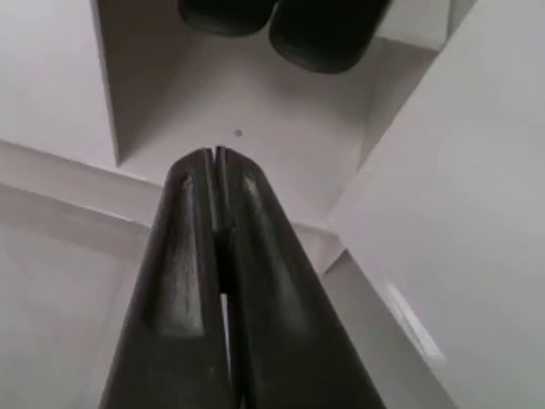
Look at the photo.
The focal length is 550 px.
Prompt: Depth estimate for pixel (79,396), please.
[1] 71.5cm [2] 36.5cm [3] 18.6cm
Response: [1]

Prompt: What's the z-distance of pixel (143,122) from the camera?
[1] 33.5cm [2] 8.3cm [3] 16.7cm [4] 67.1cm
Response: [4]

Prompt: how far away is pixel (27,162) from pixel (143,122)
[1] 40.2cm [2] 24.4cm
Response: [2]

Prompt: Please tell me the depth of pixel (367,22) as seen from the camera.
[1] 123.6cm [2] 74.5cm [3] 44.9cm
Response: [3]

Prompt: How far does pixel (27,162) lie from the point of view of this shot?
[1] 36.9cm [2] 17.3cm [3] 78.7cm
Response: [3]

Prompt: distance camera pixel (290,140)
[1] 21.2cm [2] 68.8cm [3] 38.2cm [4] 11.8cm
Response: [2]

